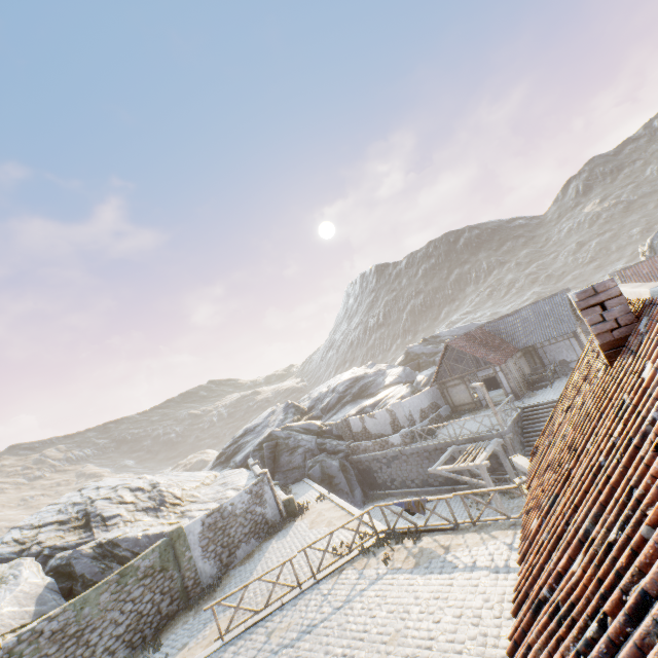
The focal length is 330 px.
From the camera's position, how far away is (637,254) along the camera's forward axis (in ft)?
206

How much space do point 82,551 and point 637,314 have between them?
22281 millimetres

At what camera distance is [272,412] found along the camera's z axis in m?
39.9

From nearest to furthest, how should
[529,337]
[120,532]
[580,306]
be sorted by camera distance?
[580,306] < [120,532] < [529,337]

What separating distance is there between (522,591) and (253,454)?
3066 cm

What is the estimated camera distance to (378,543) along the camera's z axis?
1298 cm

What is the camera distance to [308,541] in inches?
629

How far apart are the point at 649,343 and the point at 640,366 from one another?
10.5 inches

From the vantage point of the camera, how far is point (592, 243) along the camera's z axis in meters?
78.8

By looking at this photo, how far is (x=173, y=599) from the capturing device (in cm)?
1438

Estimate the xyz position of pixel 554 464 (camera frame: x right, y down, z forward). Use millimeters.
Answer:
(3703, 2218, 5398)

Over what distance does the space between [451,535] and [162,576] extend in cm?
1248

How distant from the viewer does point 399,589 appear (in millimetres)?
10078

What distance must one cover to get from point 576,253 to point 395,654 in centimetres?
9622

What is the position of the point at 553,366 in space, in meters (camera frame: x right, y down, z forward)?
(17.44, 2.91, 25.55)

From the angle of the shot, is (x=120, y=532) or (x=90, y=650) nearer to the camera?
(x=90, y=650)

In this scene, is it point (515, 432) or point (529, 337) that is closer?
point (515, 432)

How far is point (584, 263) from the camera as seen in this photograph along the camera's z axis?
7400 centimetres

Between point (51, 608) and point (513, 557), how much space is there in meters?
18.2

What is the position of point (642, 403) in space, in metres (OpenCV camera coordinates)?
(3.02, 0.72, 3.17)

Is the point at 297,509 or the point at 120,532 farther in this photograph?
the point at 297,509

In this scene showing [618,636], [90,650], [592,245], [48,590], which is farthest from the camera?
[592,245]

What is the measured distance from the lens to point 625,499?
2.68 m
